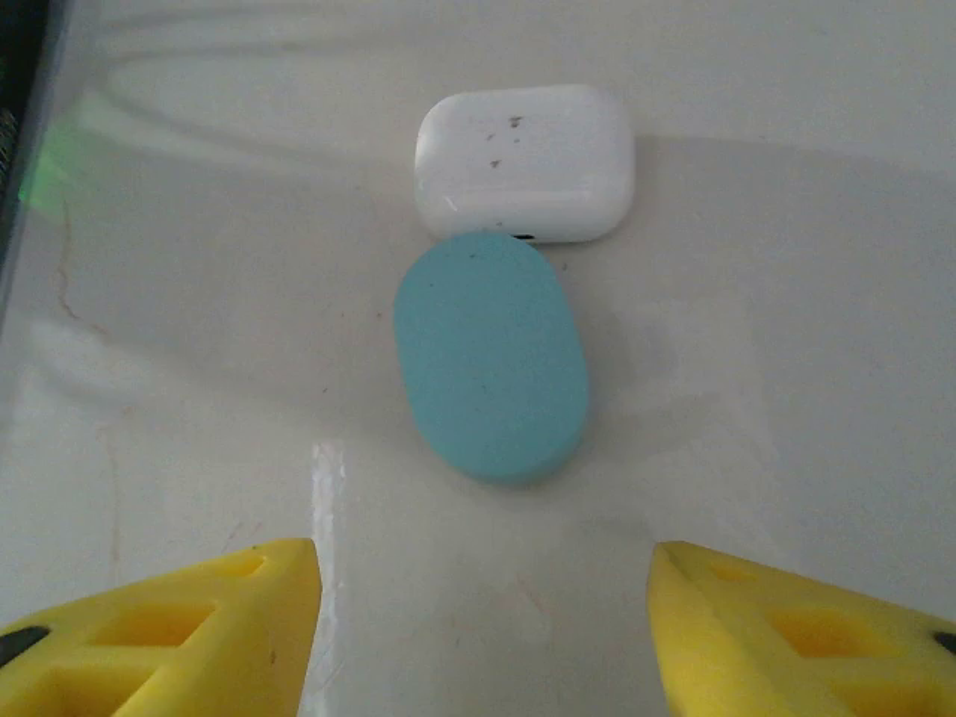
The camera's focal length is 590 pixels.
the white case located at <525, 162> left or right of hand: right
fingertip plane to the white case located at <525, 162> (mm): 89
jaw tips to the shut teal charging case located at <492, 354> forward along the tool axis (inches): 1.9
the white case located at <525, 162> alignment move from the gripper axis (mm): 11 right, 50 up
